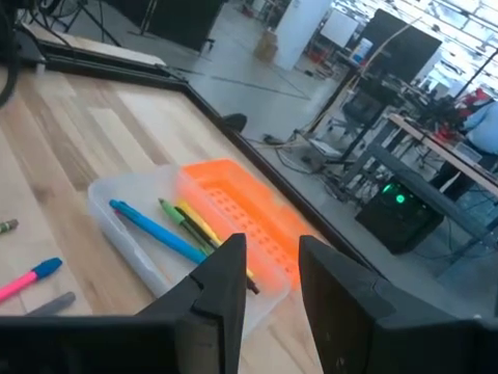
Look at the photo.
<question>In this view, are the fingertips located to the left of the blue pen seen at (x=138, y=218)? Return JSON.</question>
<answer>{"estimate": false}</answer>
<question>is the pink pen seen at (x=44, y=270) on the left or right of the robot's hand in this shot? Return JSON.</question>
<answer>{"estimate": "left"}</answer>
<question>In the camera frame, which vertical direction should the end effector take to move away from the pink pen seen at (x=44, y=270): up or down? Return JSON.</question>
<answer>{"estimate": "up"}</answer>
